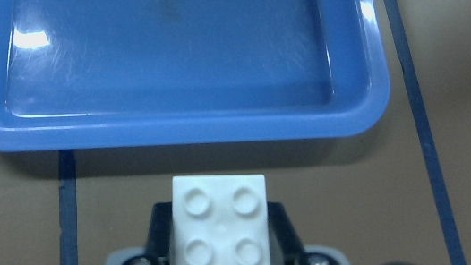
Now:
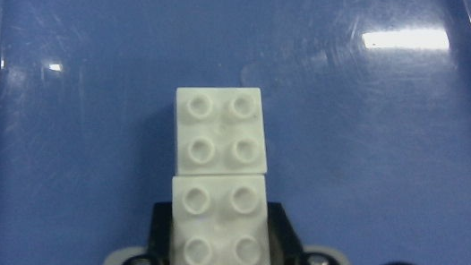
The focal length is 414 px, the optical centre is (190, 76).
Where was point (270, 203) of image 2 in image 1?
on the gripper
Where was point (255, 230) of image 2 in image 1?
moved
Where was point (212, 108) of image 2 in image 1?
out of view
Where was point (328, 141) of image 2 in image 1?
out of view
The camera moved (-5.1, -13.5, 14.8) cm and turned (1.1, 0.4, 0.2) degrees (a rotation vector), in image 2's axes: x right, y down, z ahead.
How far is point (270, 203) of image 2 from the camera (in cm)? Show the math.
Match in image 1: it moves with the camera, so can't triangulate
Depth: about 15.4 cm
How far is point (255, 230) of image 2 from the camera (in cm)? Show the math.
Match in image 1: it moved, so can't triangulate
Depth: about 13.9 cm
